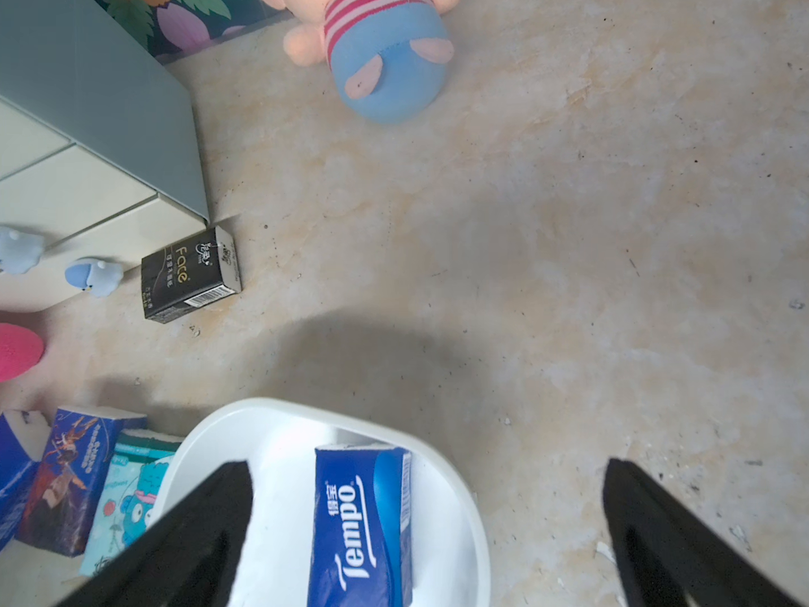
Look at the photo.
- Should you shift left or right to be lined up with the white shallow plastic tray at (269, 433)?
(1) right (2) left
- (2) left
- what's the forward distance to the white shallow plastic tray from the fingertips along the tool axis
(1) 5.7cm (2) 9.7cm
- (2) 9.7cm
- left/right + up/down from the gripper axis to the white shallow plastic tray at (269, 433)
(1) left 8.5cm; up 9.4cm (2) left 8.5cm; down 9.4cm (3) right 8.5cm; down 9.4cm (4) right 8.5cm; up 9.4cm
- (2) left 8.5cm; down 9.4cm
